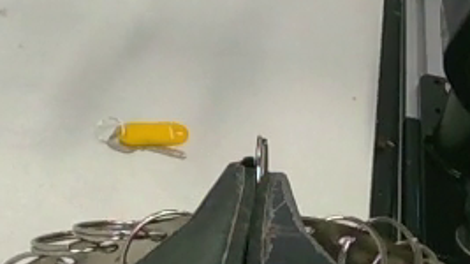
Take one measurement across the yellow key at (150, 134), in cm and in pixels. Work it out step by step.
Actual span: about 4.7 cm
Edges: (117, 134), (187, 134)
Span in pixels = 187 - 117 = 70 px
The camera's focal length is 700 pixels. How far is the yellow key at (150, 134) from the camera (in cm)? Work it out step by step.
Depth = focal length * actual span / span in pixels = 700 * 4.7 / 70 = 47.0 cm
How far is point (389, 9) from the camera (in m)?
0.677
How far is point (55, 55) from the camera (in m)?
0.533
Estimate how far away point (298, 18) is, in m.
0.632
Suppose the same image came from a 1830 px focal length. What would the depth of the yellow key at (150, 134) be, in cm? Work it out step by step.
Depth = focal length * actual span / span in pixels = 1830 * 4.7 / 70 = 122.9 cm
